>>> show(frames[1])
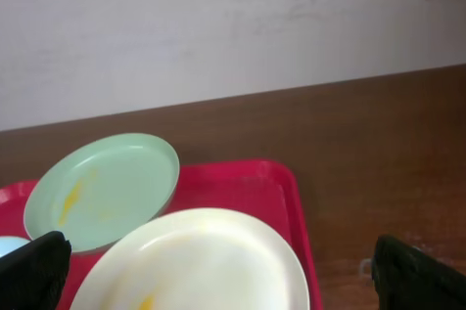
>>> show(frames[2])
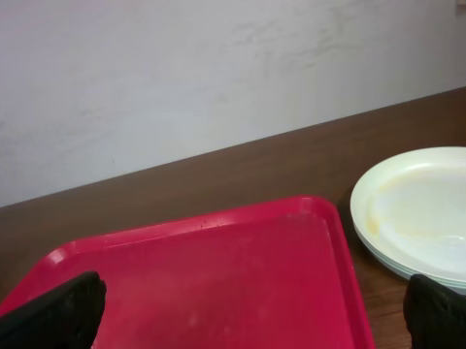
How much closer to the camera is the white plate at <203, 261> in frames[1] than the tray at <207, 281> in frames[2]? 4.6 centimeters
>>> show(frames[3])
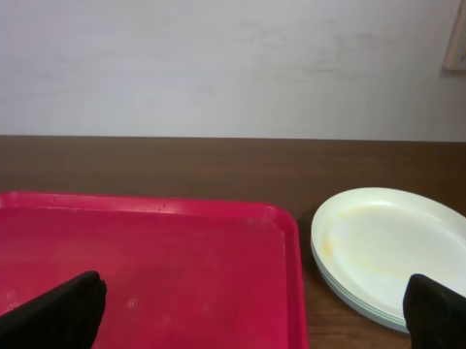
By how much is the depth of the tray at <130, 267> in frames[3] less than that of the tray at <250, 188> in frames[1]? 5.2 centimeters
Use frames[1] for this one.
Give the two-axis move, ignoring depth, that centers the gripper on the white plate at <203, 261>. 1.5 centimeters to the left, then 15.6 centimeters down
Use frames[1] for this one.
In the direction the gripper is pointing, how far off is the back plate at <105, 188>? 26.5 centimeters
